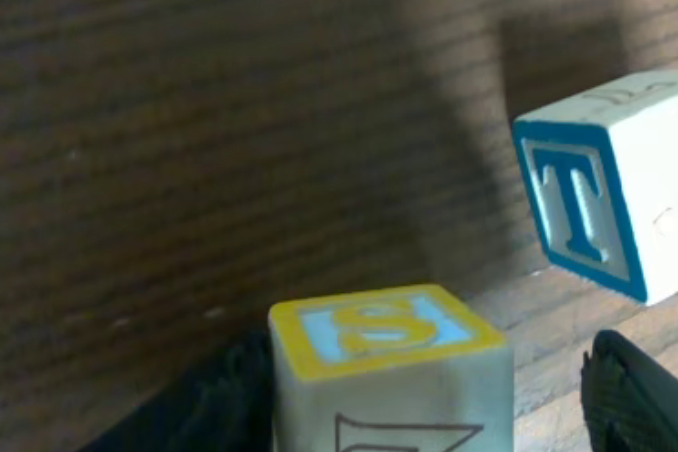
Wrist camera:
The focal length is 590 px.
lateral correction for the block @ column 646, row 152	1.3 inches right
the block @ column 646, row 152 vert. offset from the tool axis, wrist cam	1.3 inches up
